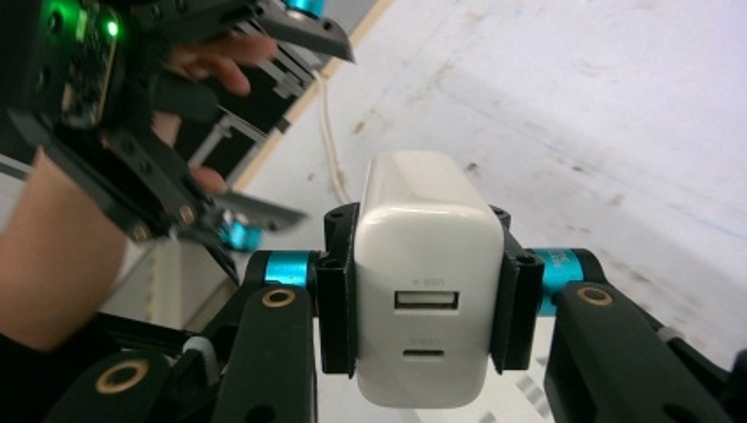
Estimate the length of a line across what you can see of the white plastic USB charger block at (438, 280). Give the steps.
Actual size ≈ 3.0 cm
Opposite edges: (356, 280), (497, 280)
Size in pixels = 497 - 356 = 141 px
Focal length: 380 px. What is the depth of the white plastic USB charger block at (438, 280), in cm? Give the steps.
Depth = focal length * actual size / size in pixels = 380 * 3.0 / 141 = 8.1 cm
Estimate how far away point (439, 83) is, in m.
0.36
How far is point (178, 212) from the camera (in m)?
0.17
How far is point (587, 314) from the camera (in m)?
0.07
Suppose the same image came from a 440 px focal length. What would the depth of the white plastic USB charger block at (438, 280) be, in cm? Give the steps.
Depth = focal length * actual size / size in pixels = 440 * 3.0 / 141 = 9.4 cm
